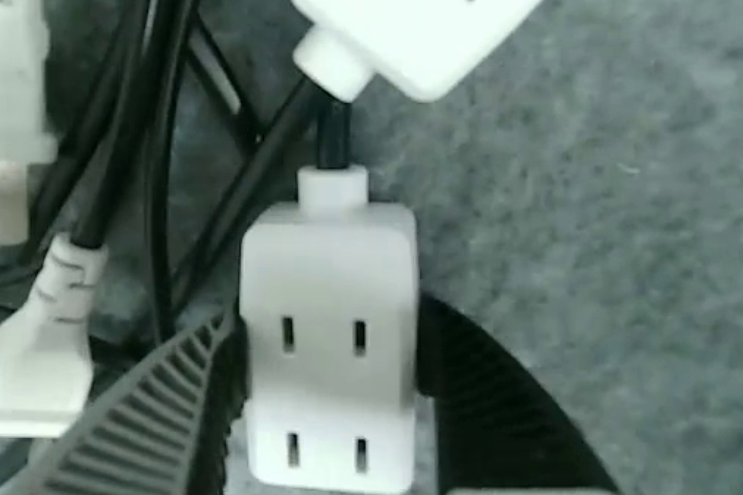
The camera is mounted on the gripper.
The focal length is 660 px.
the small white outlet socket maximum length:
4.8 centimeters
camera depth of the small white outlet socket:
10.3 centimeters
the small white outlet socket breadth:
2.6 centimeters
